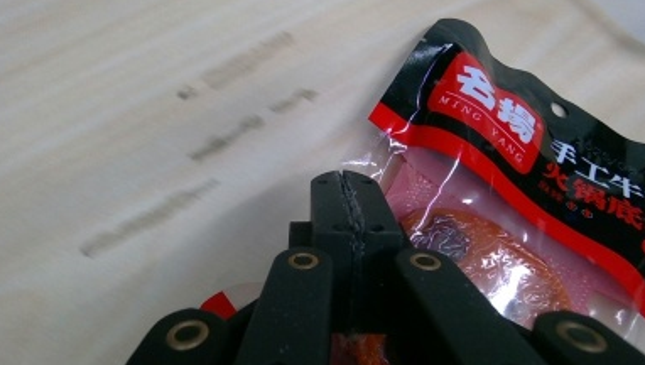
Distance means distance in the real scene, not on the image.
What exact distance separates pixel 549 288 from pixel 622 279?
0.024 meters

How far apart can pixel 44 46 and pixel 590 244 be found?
20.3 centimetres

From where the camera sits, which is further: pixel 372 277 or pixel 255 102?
pixel 255 102

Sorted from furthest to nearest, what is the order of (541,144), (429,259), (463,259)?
(541,144) > (463,259) > (429,259)

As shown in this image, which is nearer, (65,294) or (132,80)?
(65,294)

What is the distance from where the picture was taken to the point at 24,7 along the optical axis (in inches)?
5.58

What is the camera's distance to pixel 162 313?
113mm

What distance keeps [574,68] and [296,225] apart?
14.1 cm

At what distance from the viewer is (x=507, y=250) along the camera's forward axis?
0.344ft

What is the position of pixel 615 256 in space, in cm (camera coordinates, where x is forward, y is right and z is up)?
(10.9, 8.5, -2.1)

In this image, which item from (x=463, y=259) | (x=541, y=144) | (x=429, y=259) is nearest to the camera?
(x=429, y=259)

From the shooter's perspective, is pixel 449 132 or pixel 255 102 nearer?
pixel 449 132

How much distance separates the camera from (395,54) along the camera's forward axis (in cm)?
14.7

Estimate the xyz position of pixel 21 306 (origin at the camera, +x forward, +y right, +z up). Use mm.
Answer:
(109, -94, -39)

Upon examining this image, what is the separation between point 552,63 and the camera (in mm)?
154

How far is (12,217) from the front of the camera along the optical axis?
117 millimetres

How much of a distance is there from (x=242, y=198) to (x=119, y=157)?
0.047 m

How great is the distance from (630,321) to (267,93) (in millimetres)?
134

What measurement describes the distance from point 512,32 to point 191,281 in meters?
0.160

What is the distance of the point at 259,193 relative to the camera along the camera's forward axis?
12.7cm

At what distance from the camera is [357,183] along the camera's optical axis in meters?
0.098

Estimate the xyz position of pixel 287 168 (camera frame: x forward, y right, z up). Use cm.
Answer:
(13.1, -1.3, 0.5)

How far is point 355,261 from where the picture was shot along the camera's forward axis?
79mm
